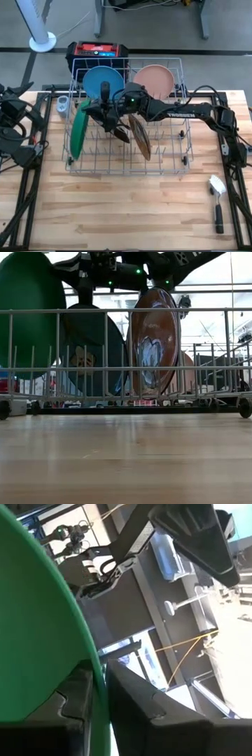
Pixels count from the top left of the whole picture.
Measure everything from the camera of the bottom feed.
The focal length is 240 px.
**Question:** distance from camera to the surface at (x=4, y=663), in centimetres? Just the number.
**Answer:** 12.8

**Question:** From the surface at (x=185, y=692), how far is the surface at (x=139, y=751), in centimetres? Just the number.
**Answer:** 452.6

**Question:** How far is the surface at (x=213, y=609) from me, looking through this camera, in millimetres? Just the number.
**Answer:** 4180

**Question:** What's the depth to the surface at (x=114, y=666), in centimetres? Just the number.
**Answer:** 9.7

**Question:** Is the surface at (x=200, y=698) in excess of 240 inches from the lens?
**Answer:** No.

